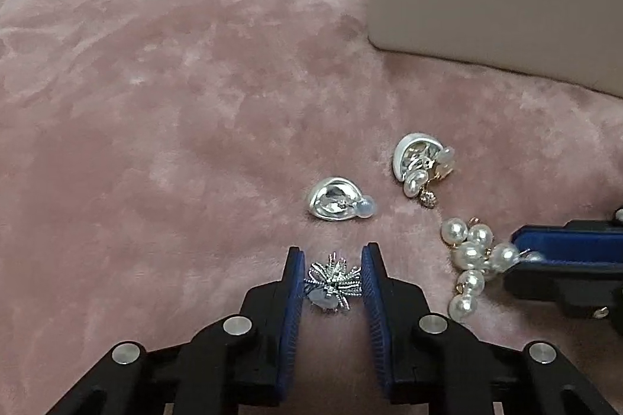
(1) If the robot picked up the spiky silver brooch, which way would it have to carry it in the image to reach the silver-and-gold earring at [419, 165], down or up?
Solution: up
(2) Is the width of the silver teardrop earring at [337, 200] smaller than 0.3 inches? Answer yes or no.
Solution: no
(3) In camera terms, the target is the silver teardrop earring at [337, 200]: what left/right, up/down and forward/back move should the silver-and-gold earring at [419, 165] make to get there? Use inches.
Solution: left 1.4 inches, down 0.6 inches and back 0.4 inches
